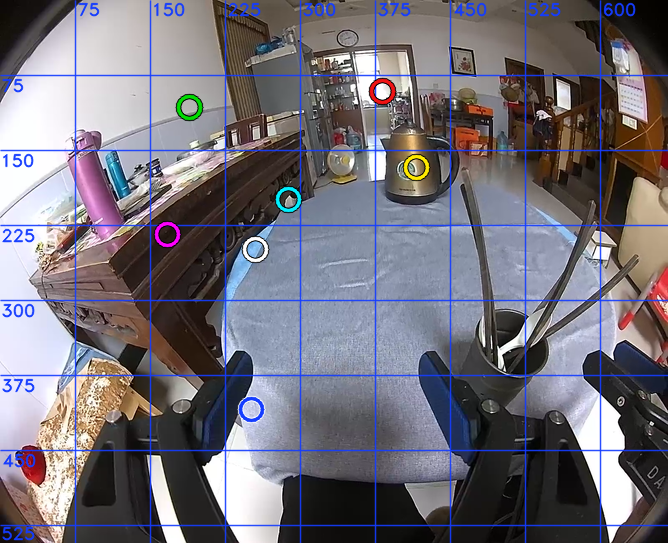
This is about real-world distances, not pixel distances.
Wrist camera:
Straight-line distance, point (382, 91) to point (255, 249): four hundred seventy-three centimetres.
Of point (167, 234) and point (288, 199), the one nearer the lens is point (167, 234).
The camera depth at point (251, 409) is twenty-nine centimetres.
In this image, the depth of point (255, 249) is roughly fifty-six centimetres.
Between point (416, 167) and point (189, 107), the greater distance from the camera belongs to point (189, 107).
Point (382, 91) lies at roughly three hundred sixty centimetres from the camera.
